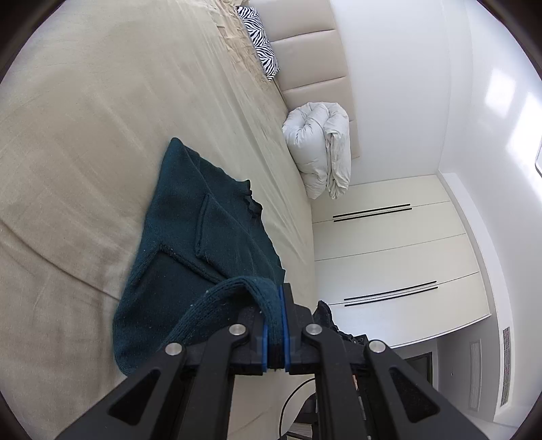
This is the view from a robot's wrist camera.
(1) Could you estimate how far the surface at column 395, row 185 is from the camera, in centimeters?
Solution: ~242.0 cm.
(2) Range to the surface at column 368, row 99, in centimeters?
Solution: ~151.8 cm.
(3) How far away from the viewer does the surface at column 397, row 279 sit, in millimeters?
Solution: ~1808 mm.
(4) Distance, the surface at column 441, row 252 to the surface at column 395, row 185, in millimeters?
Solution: ~1131 mm.
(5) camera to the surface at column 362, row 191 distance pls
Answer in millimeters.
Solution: ~2557 mm.
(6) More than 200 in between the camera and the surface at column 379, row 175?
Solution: No.
